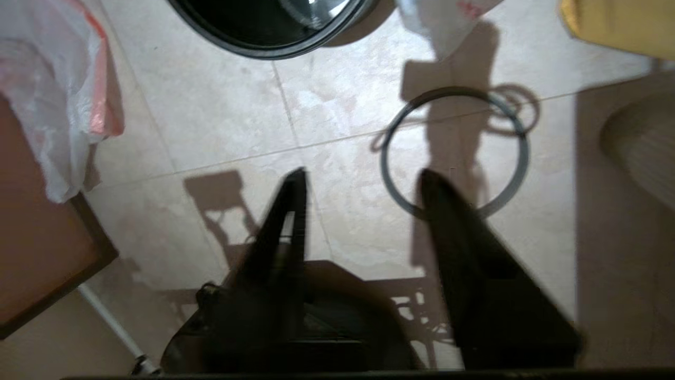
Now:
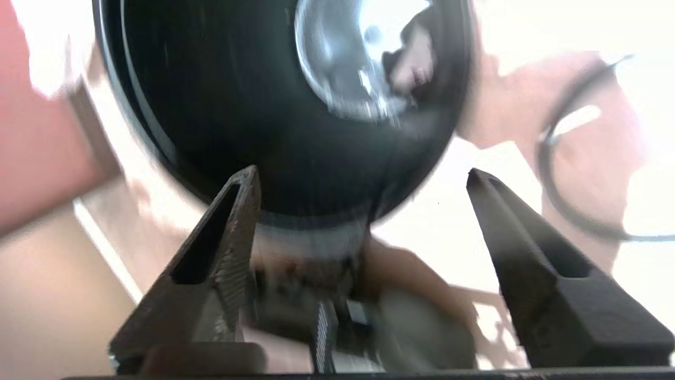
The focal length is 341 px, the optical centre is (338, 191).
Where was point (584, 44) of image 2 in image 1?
[384, 109]
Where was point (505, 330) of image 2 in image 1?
[423, 315]
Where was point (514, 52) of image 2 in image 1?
[349, 121]
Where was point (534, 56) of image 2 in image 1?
[361, 121]
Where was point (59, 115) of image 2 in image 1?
[66, 217]
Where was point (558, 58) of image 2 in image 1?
[374, 119]
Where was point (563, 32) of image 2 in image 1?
[371, 105]
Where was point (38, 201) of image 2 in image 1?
[55, 284]
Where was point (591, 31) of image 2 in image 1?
[385, 102]
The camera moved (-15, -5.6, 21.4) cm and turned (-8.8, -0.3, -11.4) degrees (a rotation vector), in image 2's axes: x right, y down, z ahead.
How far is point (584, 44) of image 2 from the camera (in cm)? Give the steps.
Match in image 1: (384, 109)
Lens distortion: small
With the camera's turn undone = (384, 109) rotated by (8.8, 0.3, 11.4) degrees = (410, 63)
Disparity in x = 410 - 584 = -174 px
Pixels from centre = 410 - 338 = 72 px
Depth = (focal length · move right - pixels from centre · move ahead) / disparity = (341 · (-15) - 72 · 21.4) / (-174) = (-5115 - 1540.8) / (-174) = -6655.8 / (-174) = 38.3 cm
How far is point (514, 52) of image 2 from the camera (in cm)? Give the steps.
Match in image 1: (349, 121)
Lens distortion: small
With the camera's turn undone = (349, 121) rotated by (8.8, 0.3, 11.4) degrees = (371, 68)
Disparity in x = 371 - 514 = -143 px
Pixels from centre = 371 - 338 = 33 px
Depth = (focal length · move right - pixels from centre · move ahead) / disparity = (341 · (-15) - 33 · 21.4) / (-143) = (-5115 - 706.2) / (-143) = -5821.2 / (-143) = 40.7 cm
